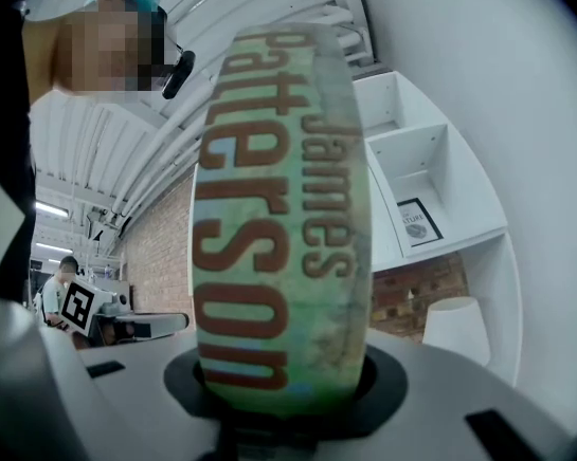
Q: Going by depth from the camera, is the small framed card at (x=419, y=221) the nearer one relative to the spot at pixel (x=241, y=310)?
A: no
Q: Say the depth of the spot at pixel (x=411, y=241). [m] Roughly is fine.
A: 0.46 m
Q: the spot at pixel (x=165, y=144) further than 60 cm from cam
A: yes
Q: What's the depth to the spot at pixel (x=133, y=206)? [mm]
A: 1637 mm
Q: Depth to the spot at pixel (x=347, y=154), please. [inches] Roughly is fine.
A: 2 in
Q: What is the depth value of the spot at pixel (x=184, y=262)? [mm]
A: 1107 mm
